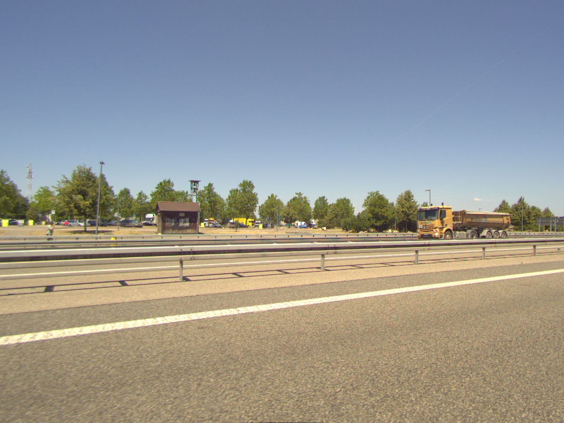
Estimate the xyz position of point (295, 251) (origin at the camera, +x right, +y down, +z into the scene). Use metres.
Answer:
(0.36, 1.01, 9.07)

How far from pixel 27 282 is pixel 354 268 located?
8097 mm

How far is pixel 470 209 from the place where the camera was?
3294 cm

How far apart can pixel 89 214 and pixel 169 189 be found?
2668 cm

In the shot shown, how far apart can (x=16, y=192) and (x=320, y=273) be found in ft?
280

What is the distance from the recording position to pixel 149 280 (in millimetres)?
7954

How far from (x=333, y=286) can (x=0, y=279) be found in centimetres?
774

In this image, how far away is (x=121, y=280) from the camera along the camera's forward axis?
7.86 meters

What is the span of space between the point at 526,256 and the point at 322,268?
9590 millimetres

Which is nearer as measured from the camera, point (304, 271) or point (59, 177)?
point (304, 271)

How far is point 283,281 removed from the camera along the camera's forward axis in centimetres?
783

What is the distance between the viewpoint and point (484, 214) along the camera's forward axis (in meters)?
34.1

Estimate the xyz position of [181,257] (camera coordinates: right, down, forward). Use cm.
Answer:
(-220, 96, 761)

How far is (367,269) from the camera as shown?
9.95 metres

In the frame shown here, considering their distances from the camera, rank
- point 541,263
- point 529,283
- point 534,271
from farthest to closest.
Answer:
point 541,263, point 534,271, point 529,283

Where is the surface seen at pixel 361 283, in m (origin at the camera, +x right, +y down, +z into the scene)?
(1.81, 1.56, 7.80)

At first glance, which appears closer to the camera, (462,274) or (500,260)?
(462,274)

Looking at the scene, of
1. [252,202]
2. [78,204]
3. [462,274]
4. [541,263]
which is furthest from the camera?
[252,202]

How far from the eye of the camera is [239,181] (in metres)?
73.9

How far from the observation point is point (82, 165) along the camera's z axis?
39.0 meters

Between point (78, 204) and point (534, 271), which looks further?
point (78, 204)

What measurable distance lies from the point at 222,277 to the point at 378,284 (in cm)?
360

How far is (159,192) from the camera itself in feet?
212
